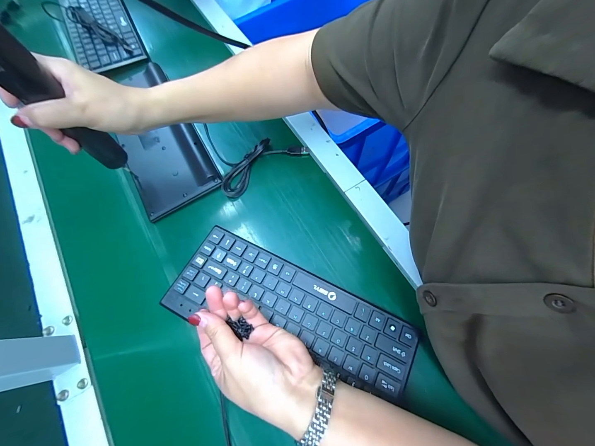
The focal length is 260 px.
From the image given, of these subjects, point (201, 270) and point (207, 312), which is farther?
point (201, 270)

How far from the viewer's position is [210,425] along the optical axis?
1.990 feet

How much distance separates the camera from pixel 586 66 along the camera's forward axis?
12.3cm

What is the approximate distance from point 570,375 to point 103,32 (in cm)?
80.5

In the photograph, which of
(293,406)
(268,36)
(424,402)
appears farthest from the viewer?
(268,36)

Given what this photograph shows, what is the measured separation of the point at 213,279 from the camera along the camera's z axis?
0.335 metres

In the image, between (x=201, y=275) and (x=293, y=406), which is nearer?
(x=293, y=406)

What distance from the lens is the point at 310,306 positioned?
0.319 meters

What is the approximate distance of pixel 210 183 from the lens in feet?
1.288

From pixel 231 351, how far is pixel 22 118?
0.298 m

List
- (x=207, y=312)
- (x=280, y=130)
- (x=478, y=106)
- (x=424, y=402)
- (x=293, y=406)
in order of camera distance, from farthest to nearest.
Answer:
(x=280, y=130), (x=424, y=402), (x=207, y=312), (x=293, y=406), (x=478, y=106)

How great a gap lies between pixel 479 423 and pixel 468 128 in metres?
0.291

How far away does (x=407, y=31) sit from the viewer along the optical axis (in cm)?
21.0

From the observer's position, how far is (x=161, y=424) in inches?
21.62

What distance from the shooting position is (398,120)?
26.3 centimetres

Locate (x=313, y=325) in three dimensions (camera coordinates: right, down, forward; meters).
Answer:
(0.019, 0.124, 0.309)

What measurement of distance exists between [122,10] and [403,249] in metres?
0.749

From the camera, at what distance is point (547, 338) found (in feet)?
0.517

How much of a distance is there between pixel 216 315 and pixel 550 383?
257 mm

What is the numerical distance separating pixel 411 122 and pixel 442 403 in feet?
0.980

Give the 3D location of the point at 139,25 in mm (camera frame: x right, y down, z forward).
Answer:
(-372, -466, 605)

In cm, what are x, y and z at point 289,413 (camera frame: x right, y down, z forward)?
(-0.6, 15.1, 20.3)
